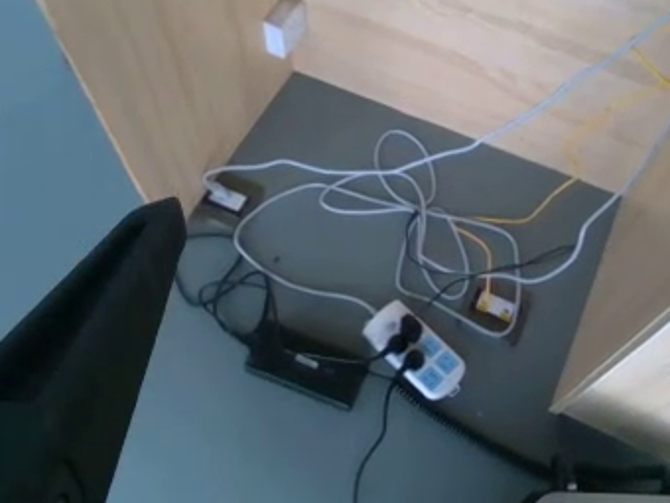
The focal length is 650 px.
**Question:** Find the distance between the spot at pixel <257, 316> and the camera. Give it in centimeters. Number only.
**Answer:** 105.3

**Question:** If I'm looking through this camera, how far away is the spot at pixel <28, 235>? Give it in centimeters. Number only.
**Answer:** 111.9

**Question:** Does the spot at pixel <353, 397> appear deeper in the image than the spot at pixel <40, 212>? Write 1 for yes and 0 for no.
**Answer:** 0

**Question:** What's the depth of the spot at pixel <588, 107> in this frame? Give it in centimeters. Number only.
**Answer:** 100.3

